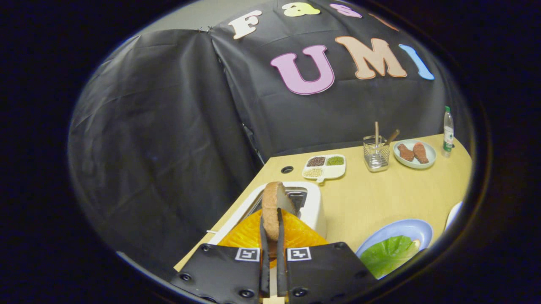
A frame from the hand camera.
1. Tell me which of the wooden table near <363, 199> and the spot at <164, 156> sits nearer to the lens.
wooden table near <363, 199>
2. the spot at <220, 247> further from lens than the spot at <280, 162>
No.
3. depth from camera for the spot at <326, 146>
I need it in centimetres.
77.3
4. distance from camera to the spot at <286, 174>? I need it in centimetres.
56.5
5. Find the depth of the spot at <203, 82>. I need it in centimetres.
58.2
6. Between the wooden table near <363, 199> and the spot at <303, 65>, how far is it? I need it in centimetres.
75.9
